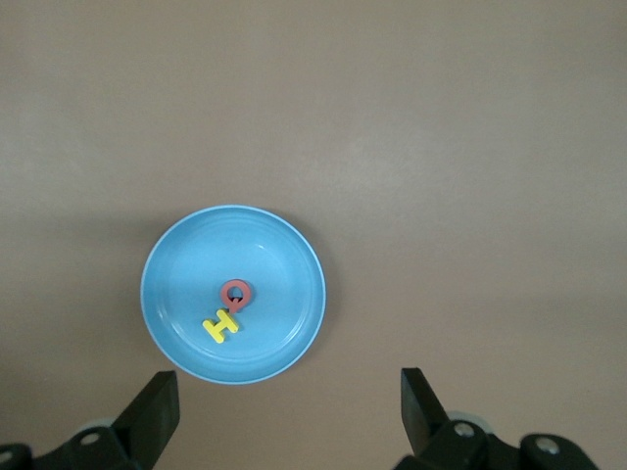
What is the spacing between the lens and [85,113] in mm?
407

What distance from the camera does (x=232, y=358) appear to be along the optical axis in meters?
0.427

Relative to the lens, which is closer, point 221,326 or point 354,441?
point 221,326

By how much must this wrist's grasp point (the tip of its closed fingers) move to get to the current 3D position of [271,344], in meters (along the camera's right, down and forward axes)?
(-0.039, 0.062, 0.265)

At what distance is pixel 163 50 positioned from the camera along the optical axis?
1.323 feet

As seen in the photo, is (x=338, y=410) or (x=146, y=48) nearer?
(x=146, y=48)

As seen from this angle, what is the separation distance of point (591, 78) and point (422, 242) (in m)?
0.263

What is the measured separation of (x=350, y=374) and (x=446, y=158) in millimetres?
274

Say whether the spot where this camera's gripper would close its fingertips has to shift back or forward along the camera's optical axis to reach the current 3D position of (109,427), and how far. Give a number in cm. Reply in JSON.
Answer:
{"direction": "back", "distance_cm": 5.3}

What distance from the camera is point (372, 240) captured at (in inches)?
17.00

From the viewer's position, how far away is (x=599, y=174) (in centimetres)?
43.3

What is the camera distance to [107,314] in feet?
1.407

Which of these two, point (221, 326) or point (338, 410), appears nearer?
point (221, 326)

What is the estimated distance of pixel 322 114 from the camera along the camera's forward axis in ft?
1.368

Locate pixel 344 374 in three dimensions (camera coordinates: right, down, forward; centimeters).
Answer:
(3.4, 16.3, 44.6)

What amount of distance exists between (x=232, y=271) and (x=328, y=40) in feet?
0.899

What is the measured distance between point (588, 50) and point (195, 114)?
0.442 metres

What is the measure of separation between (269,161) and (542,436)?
1.196 ft

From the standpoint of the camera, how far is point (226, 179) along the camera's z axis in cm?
41.9

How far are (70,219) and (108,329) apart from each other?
0.131 metres

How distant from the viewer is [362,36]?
0.410 metres

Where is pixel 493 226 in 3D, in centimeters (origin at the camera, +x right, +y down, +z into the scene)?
(20.5, -1.1, 43.5)

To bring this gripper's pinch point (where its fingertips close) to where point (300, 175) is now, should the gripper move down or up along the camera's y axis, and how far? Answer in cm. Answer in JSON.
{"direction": "up", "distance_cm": 12.7}

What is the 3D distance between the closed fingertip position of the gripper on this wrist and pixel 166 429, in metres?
0.053

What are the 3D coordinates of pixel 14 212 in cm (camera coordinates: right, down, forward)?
(-33.3, -2.6, 41.4)
